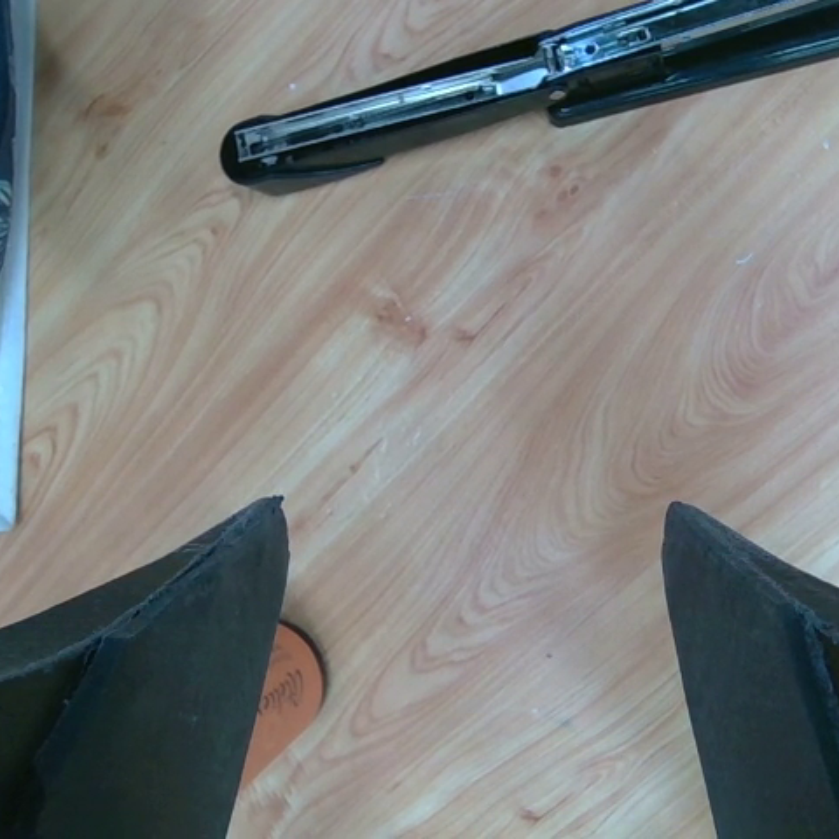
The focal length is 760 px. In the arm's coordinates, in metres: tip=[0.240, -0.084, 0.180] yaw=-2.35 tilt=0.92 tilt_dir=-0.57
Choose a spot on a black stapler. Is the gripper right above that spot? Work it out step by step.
Black stapler: at (659, 51)
Going straight down, the gripper lands at: (581, 472)
Error right in the image ≈ 0.031 m
Error up in the image ≈ 0.159 m
Image right, in the arm's axes = (cos(yaw), sin(yaw)) = (cos(-2.35), sin(-2.35)) = (-0.703, -0.711)
Image up, in the arm's axes = (-sin(yaw), cos(yaw)) = (0.711, -0.703)
Move = error right · image right + error up · image up = 0.031 · (-0.703, -0.711) + 0.159 · (0.711, -0.703) = (0.091, -0.134) m
Target = tip + move = (0.240, -0.084) + (0.091, -0.134) = (0.331, -0.218) m
Length of the move = √(0.091² + (-0.134)²) = 0.162 m
Lined up (within 0.02 m)? 0.162 ≥ 0.02, so no
